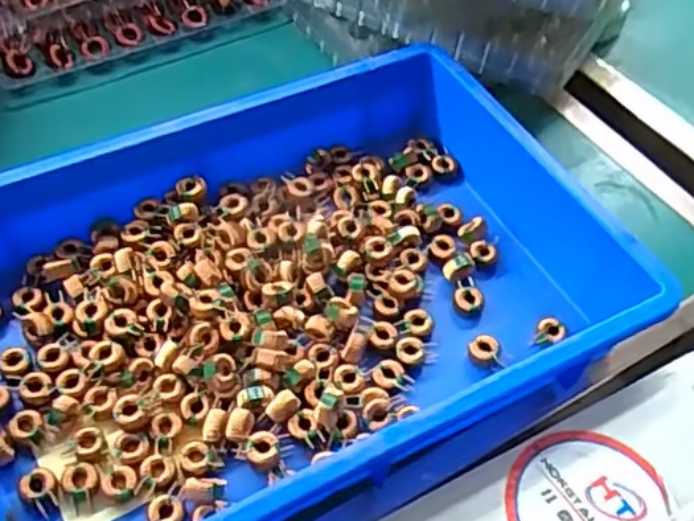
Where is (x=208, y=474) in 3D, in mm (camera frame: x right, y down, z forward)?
(-83, 128, 445)

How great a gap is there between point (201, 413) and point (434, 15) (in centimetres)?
41.5

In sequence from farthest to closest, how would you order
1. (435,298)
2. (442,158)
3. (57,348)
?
(442,158) → (435,298) → (57,348)

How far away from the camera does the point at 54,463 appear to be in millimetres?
443

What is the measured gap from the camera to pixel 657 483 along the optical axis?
1.426 ft

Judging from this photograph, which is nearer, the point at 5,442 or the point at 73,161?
the point at 5,442

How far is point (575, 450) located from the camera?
443 millimetres

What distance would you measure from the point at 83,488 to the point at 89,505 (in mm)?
11

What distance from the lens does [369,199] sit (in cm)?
58.1

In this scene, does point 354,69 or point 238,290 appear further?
point 354,69

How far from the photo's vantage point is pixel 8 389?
467mm

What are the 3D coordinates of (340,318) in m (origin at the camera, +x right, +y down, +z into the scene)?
(-0.005, 0.039, 0.505)

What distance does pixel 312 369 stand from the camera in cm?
48.9

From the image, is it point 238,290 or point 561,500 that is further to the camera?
point 238,290

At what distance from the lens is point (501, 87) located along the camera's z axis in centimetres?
68.7

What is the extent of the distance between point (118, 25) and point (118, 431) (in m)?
0.40

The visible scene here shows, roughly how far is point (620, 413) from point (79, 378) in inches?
13.29

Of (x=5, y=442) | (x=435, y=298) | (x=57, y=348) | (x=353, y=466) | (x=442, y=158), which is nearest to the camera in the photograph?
(x=353, y=466)

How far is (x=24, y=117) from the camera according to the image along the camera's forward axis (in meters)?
0.65

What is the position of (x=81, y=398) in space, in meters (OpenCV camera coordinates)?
(-0.168, 0.087, 0.466)

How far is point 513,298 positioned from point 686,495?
0.574 ft

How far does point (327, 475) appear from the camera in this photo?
1.255 ft

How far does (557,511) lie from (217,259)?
27.4cm
